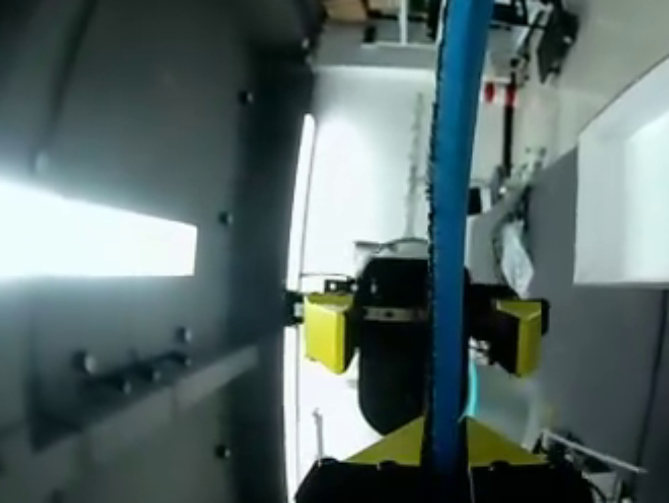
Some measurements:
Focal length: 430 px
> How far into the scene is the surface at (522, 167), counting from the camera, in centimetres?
Estimated at 407.3 cm.
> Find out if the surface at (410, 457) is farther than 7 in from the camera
No
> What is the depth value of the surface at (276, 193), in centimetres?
That's 518.6 cm.
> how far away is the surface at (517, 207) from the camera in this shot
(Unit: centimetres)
It's roughly 145.2 cm from the lens.
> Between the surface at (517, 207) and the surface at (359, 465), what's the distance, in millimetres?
roughly 1531 mm
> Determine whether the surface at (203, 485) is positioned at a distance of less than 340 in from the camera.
Yes
